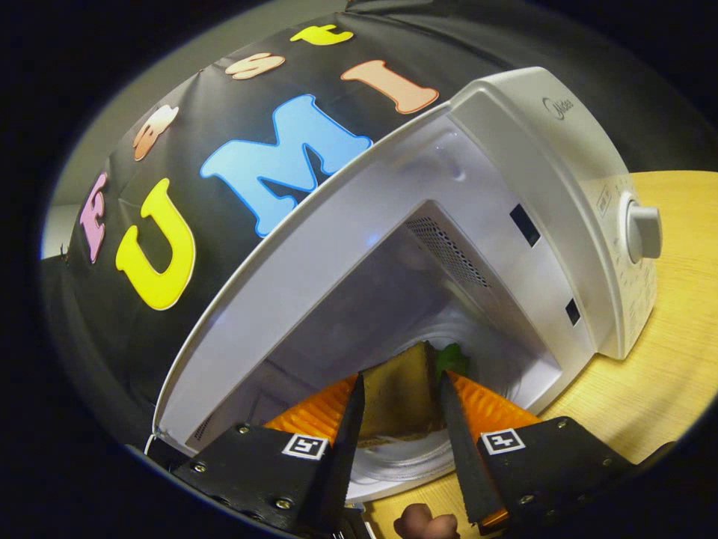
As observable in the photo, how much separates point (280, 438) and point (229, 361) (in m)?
0.047

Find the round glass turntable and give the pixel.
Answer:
(401, 460)

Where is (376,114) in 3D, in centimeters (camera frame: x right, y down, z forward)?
(2.1, -42.3, 47.1)

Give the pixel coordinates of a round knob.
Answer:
[644,232]

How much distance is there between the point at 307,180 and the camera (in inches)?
19.30

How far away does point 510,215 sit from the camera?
96 millimetres

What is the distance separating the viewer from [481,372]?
17.7 centimetres

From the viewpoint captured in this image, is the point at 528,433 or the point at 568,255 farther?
the point at 568,255

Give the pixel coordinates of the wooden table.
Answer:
[692, 314]

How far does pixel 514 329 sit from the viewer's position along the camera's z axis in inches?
5.75

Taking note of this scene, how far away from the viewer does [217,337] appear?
3.62 inches

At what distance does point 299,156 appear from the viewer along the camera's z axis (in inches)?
18.90

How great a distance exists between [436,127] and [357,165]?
0.132 feet

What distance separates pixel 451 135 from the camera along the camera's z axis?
0.282 ft

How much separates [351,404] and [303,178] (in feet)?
1.647

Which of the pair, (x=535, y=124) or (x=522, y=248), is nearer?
(x=535, y=124)

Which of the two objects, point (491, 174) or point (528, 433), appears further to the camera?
point (491, 174)

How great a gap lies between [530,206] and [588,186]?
0.033 meters

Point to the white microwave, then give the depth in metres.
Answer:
(535, 142), 0.063 metres

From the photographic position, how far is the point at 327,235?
92 millimetres

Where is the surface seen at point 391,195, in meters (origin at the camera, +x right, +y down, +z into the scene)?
(0.012, -0.033, 0.092)
